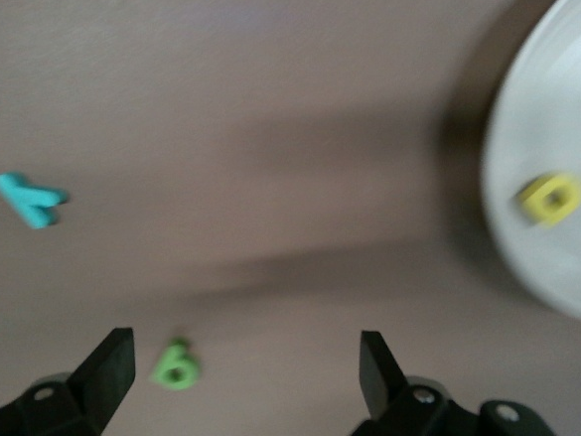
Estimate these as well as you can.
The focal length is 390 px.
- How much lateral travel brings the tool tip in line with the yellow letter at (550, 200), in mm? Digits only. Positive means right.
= 158
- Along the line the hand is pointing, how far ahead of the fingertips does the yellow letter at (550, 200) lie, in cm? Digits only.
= 4.4
